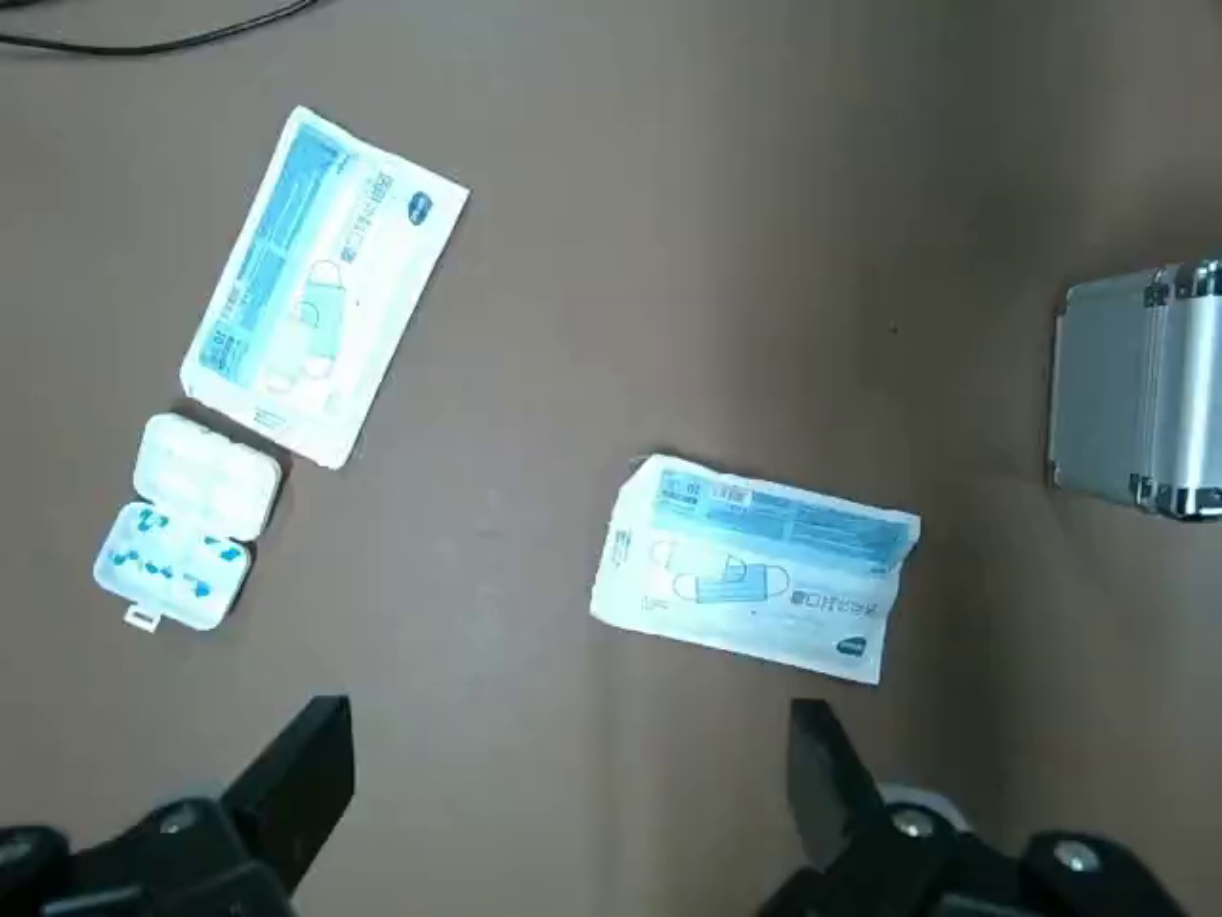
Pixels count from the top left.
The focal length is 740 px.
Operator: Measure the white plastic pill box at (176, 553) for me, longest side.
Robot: 17.3 cm
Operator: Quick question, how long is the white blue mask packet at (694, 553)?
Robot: 24.0 cm
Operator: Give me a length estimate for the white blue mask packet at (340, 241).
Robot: 24.1 cm
